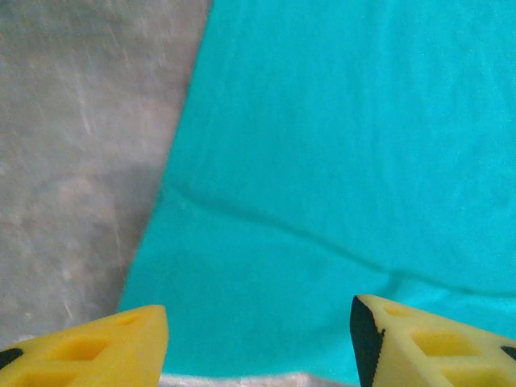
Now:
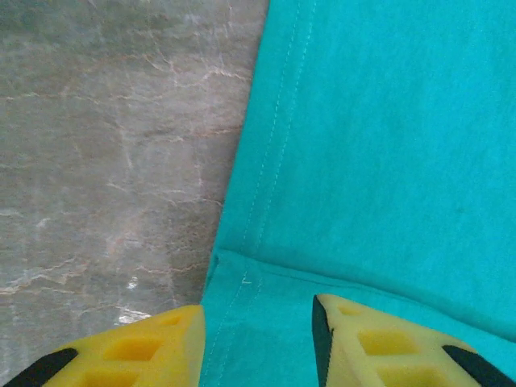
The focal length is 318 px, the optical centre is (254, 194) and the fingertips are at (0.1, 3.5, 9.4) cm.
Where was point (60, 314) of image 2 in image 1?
[12, 251]
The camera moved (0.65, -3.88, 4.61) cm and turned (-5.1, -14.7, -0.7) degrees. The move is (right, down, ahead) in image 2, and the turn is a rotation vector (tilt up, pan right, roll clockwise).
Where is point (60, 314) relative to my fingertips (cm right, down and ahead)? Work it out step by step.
Match in image 1: (12, 251)
Lens distortion: small
Corrected for the turn = (12, 251) rotated by (5.1, 14.7, 0.7) degrees = (123, 214)
Disparity in y = 214 - 314 = -100 px
Pixels from centre = 214 - 194 = 20 px
Depth = (focal length · move down - pixels from centre · move ahead) / disparity = (318 · (-3.88) - 20 · 4.61) / (-100) = (-1233.84 - 92.2) / (-100) = -1326.04 / (-100) = 13.3 cm
Right of the camera = (x - centre x) · depth / focal length = (60 - 254) · 13.3 / 318 = -8.1 cm
Down from the camera = (y - centre y) · depth / focal length = (314 - 194) · 13.3 / 318 = 5.0 cm
Offset = (right, down, depth) - fingertips = (-8.1, 5.0, 13.3) - (0.1, 3.5, 9.4) = (-8.2, 1.5, 3.9) cm
Between the fingers? no
